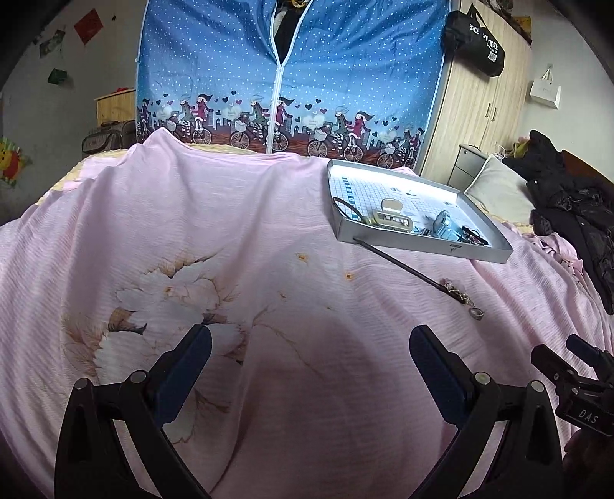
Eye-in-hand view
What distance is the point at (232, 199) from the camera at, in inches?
about 12.6 in
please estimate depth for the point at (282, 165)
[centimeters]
about 40.8 cm
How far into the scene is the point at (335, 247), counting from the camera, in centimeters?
about 29.0 cm
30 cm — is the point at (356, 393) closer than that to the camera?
yep
